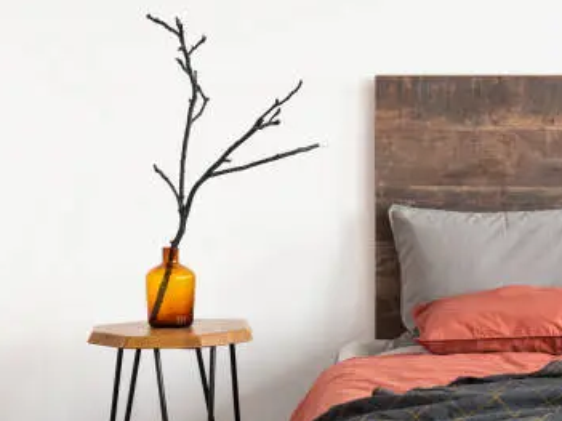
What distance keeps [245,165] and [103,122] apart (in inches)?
18.5

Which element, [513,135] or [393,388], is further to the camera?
[513,135]

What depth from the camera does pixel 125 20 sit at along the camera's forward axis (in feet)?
12.0

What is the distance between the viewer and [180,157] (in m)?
3.68

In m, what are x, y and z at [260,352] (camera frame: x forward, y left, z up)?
(3.69, 0.06, -0.44)

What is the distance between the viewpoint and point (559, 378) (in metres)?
2.58

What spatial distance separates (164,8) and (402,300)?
1161 millimetres

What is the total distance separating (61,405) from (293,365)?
73cm

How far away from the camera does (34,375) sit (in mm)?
3678

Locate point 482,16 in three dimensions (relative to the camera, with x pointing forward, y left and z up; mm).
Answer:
(3672, -630, 605)

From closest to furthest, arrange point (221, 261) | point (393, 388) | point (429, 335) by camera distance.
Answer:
1. point (393, 388)
2. point (429, 335)
3. point (221, 261)

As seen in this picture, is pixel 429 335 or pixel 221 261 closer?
pixel 429 335

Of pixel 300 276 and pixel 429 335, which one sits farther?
pixel 300 276

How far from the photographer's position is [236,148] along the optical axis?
361 centimetres

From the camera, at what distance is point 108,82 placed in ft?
12.0

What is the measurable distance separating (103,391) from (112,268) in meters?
0.38

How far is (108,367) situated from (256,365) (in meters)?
0.46

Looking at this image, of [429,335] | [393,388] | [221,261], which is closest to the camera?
[393,388]

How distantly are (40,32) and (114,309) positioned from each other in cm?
89

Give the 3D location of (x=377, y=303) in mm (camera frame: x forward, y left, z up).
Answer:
(3645, -295, -285)

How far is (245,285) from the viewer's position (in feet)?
12.1

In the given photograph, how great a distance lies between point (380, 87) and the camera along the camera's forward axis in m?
3.64

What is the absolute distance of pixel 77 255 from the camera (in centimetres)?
367
